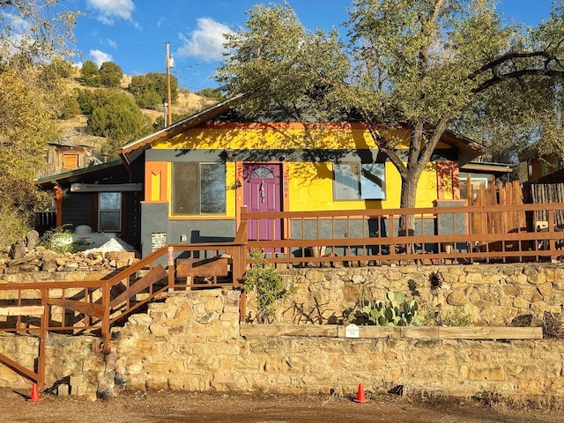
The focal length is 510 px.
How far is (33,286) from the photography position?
7.75 m

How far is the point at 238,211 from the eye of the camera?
13320mm

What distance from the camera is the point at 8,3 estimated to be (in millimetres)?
11117

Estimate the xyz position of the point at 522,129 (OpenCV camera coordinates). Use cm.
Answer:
(676, -232, 1429)

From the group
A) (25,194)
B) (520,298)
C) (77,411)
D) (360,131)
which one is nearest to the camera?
(77,411)

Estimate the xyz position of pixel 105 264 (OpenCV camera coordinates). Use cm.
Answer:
(-352, 106, 1012)

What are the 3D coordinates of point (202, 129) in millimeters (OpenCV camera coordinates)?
(-2099, -2169, 13352)

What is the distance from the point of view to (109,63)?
68.9 metres

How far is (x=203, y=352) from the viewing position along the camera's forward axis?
303 inches

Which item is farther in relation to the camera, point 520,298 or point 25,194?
point 25,194

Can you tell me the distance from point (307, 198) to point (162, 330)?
6.60 meters

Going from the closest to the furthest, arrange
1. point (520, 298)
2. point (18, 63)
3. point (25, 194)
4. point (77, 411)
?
point (77, 411), point (520, 298), point (18, 63), point (25, 194)

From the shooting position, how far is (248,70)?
12.2m

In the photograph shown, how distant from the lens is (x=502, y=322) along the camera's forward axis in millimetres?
8977

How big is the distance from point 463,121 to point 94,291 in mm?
10303

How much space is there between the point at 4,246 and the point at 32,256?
7.73ft

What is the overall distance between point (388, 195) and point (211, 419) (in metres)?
8.50

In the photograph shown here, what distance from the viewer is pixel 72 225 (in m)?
16.5

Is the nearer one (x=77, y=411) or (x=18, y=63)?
(x=77, y=411)

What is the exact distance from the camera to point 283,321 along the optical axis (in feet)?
29.7

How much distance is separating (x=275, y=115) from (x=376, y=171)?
3104 mm

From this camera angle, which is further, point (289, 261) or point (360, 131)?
point (360, 131)

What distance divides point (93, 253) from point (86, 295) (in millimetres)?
3039
